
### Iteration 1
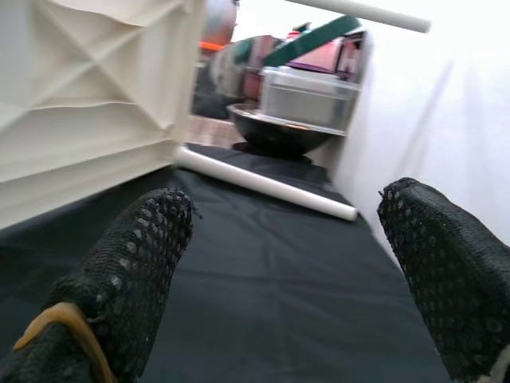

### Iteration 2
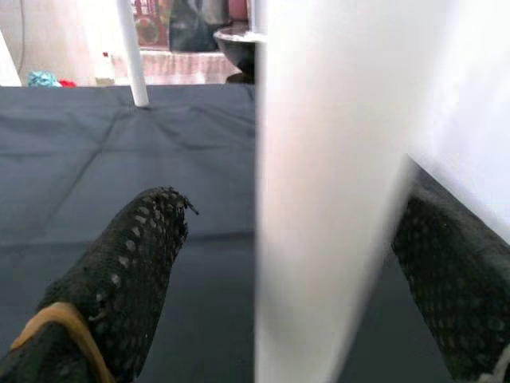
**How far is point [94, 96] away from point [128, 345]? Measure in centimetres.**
67.1 cm

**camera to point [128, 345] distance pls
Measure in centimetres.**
6.2 cm

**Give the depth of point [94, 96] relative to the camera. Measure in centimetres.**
63.0 cm

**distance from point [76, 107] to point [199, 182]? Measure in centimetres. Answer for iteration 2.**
35.9 cm

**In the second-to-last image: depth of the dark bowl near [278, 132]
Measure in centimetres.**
92.2 cm

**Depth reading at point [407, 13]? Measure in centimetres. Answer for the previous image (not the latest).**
48.8 cm

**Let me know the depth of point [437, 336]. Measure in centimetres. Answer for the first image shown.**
7.3 cm

